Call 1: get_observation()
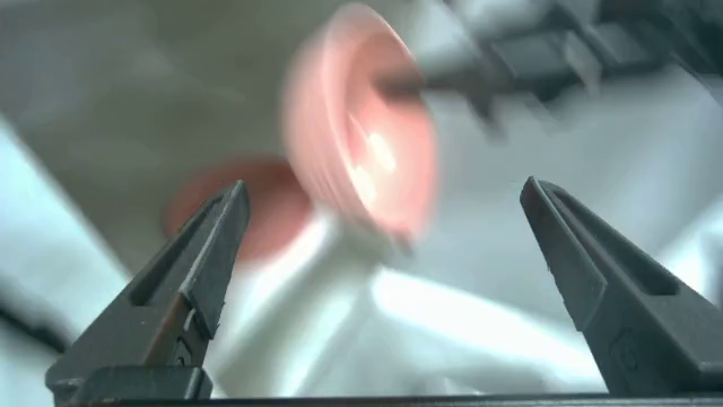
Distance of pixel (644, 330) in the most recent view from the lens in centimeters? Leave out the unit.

7.7

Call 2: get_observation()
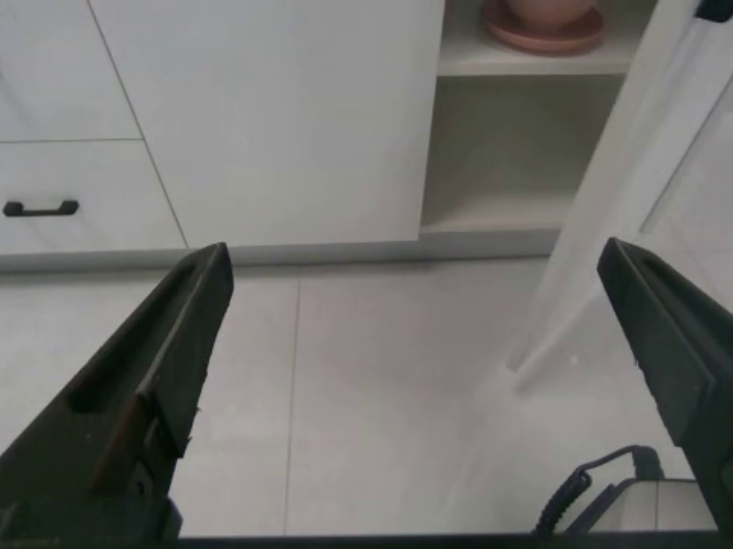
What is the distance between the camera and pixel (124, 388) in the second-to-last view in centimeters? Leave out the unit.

6.2

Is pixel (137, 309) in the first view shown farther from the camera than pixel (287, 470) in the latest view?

No.

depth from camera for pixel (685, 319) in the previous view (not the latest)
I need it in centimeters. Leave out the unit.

7.3

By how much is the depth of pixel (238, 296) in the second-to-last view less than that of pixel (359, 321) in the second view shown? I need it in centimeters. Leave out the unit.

48.9

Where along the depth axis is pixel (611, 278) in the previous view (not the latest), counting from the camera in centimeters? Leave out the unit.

8.7

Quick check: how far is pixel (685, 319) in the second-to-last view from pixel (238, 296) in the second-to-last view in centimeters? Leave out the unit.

38.8

